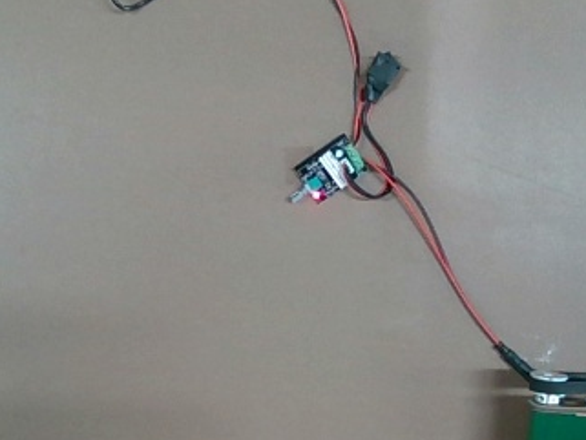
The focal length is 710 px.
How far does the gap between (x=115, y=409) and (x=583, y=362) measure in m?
0.40

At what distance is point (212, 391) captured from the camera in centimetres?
58.1

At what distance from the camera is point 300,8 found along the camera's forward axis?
1.913 ft

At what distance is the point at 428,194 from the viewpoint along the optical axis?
0.58m

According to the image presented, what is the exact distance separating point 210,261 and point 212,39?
0.579 feet

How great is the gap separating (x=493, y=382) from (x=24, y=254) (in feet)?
1.33

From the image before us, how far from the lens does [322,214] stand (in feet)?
1.91

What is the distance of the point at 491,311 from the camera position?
585mm

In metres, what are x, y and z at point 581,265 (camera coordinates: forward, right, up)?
(0.586, 0.240, -0.038)

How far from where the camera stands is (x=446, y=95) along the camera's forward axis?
58.5cm

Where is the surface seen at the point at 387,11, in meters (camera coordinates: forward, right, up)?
(0.584, 0.075, 0.163)

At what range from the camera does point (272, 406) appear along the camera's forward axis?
0.58m

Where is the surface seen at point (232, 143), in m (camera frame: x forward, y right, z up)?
(0.582, -0.048, 0.060)

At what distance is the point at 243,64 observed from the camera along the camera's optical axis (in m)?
0.58

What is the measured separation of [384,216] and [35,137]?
0.945ft

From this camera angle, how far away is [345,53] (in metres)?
0.58

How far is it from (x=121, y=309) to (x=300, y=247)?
0.16 metres

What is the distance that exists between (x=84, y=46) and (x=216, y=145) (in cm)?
12.9
